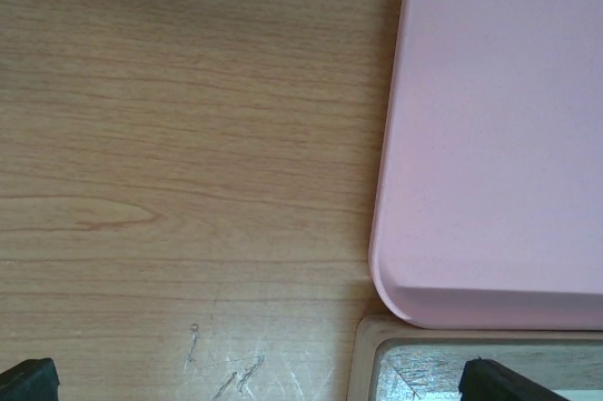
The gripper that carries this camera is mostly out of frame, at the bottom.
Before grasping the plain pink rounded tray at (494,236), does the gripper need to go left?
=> No.
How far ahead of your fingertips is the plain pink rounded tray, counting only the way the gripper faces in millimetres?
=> 102
